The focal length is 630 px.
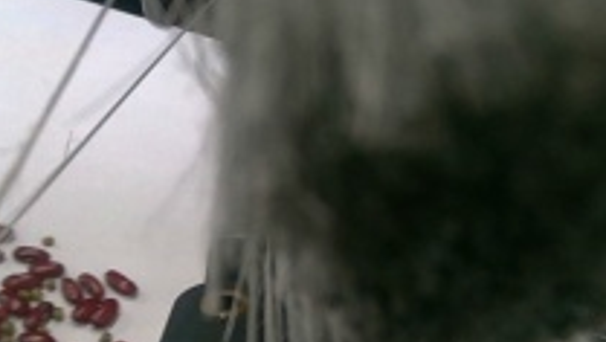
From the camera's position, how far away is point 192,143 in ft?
1.267

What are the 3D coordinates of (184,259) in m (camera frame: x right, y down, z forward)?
(-0.057, 0.043, 0.297)

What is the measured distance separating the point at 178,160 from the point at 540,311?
325 millimetres

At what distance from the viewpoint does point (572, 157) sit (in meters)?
0.045

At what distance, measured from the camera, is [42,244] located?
280mm

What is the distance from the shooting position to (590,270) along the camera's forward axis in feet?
0.169

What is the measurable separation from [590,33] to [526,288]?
0.022 m

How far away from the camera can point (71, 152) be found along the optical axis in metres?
0.344

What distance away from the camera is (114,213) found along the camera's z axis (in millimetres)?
311

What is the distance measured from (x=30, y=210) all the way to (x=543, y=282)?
0.289m

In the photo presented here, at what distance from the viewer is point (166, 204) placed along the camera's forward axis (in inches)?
12.94

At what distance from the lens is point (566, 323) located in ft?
0.183

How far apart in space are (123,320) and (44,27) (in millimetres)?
295

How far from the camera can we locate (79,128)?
36.5cm

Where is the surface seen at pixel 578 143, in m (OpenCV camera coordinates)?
(0.019, -0.002, 0.045)

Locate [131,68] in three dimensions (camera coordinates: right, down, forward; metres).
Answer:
(-0.123, -0.074, 0.447)
